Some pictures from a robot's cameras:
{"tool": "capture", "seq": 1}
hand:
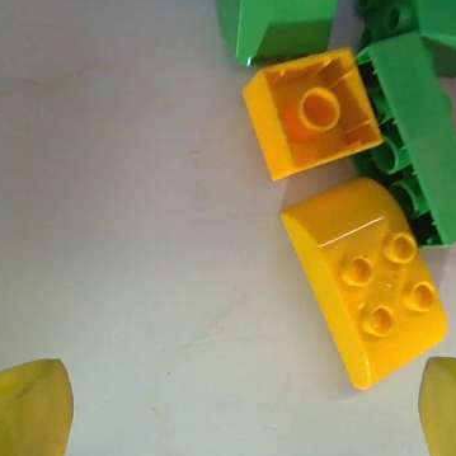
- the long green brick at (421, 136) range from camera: 5.8 in
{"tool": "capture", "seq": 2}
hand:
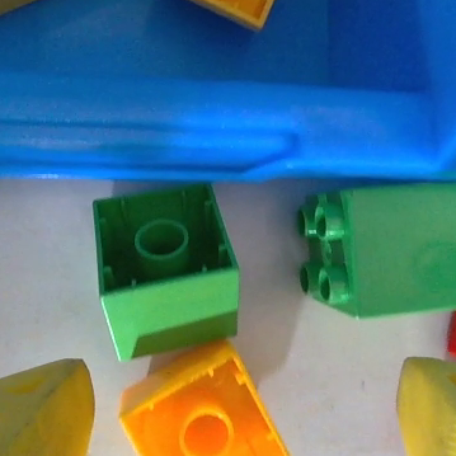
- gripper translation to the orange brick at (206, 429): 0.4 in to the left, 1.3 in down, 0.6 in forward
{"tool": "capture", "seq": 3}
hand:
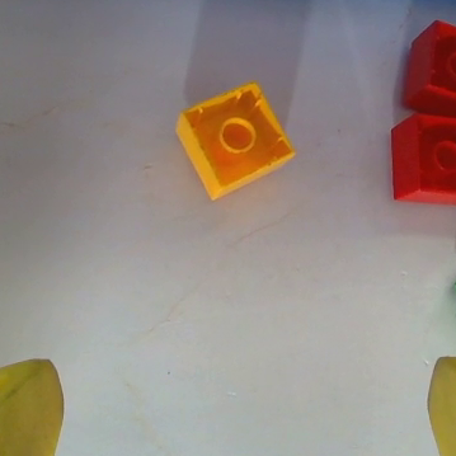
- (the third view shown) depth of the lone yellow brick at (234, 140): 7.0 in
